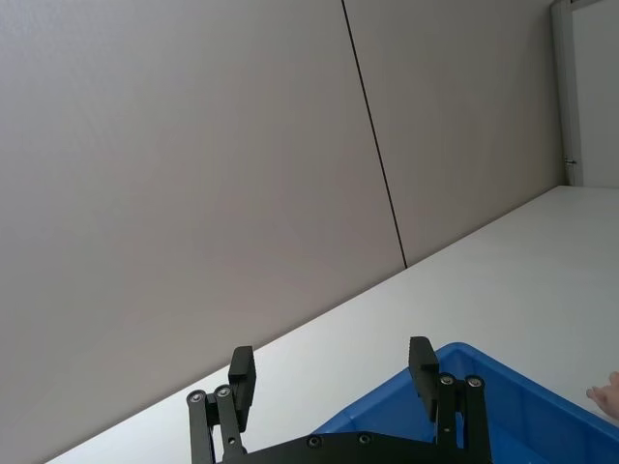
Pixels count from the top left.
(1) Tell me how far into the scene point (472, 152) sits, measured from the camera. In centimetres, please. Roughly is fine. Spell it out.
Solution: Sixty-nine centimetres.
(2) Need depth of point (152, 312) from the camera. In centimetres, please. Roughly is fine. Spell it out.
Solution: Forty-nine centimetres.
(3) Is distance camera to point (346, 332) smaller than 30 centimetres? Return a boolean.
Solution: False
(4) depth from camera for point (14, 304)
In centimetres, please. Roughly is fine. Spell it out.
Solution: Forty-two centimetres.
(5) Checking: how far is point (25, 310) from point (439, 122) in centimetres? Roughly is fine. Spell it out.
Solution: Sixty-four centimetres.
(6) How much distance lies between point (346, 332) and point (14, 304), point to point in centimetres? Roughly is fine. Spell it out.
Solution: Forty centimetres.
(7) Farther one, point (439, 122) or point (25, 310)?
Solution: Point (439, 122).
